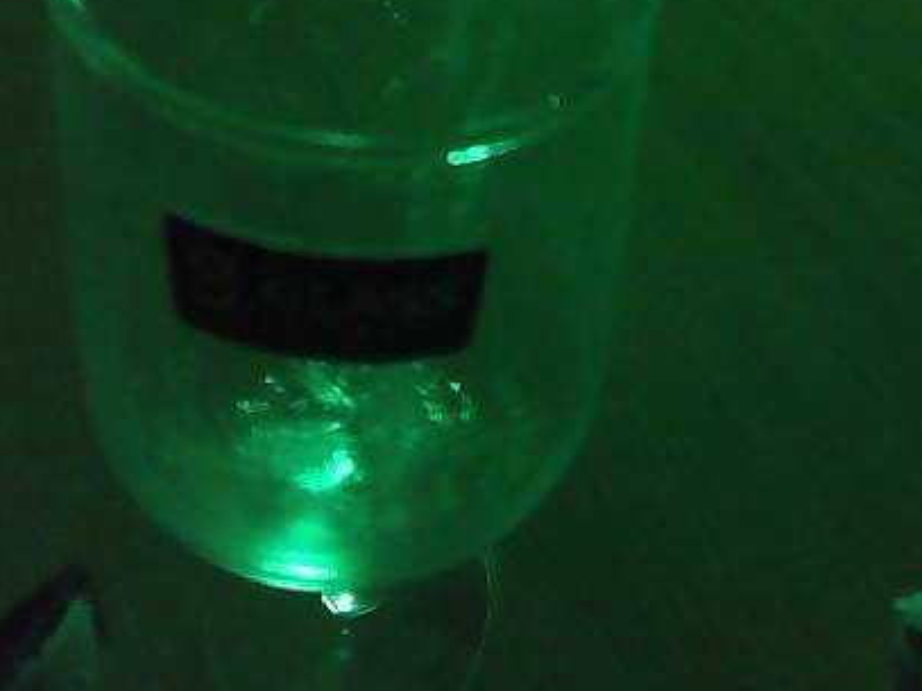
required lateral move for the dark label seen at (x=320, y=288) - left
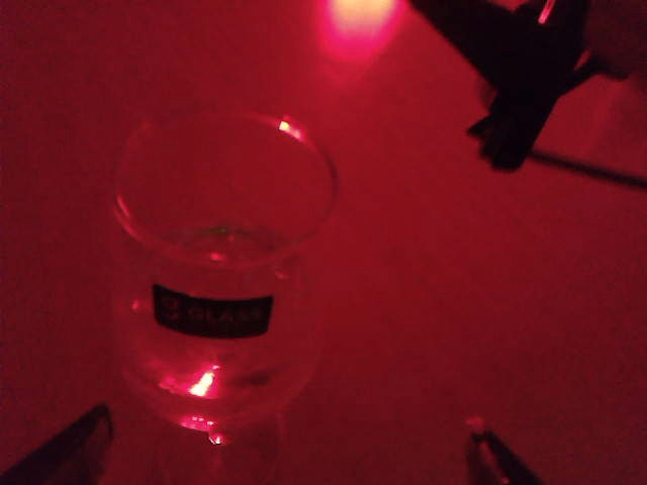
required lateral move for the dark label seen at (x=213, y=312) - left
